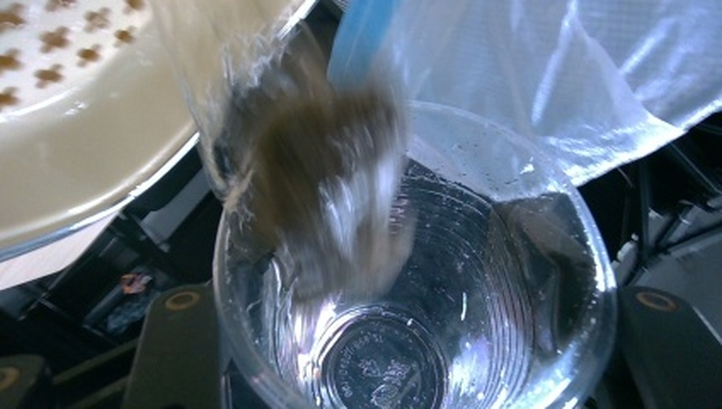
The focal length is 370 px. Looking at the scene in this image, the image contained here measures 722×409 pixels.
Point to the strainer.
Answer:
[77, 103]

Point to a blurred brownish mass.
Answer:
[324, 186]

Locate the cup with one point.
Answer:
(426,339)

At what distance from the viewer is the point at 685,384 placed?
5.1 cm
